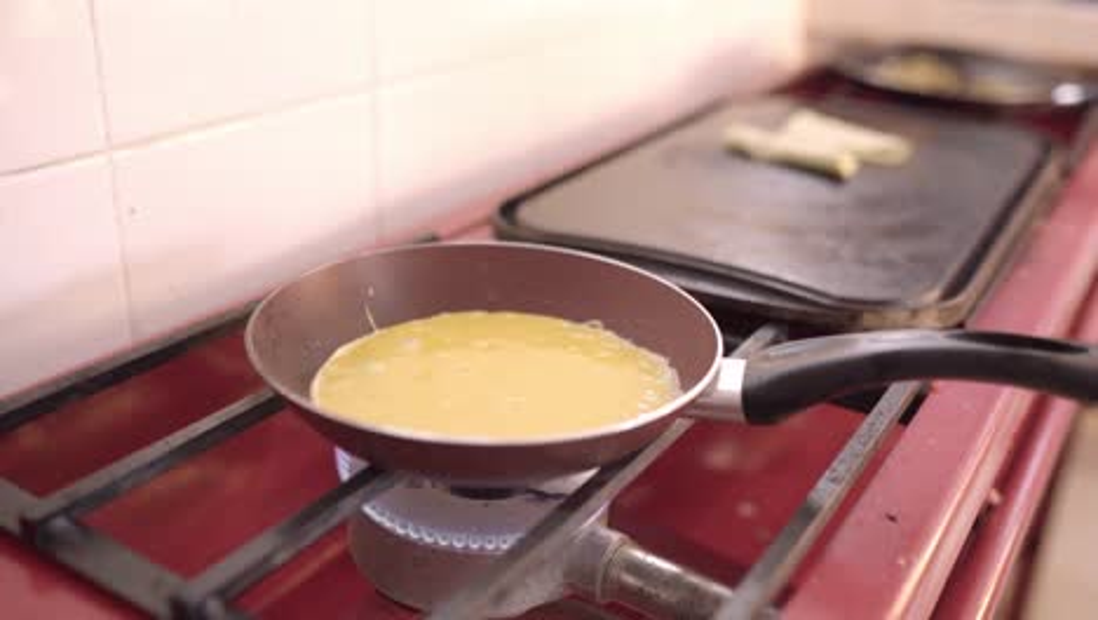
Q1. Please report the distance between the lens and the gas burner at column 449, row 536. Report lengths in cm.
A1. 66.5 centimetres.

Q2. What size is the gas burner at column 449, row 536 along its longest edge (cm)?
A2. 10.7 centimetres.

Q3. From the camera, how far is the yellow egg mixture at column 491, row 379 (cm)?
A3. 70.8 centimetres.

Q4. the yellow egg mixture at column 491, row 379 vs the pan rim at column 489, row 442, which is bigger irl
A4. The pan rim.

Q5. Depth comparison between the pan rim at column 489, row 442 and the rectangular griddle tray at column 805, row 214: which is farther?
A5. The rectangular griddle tray.

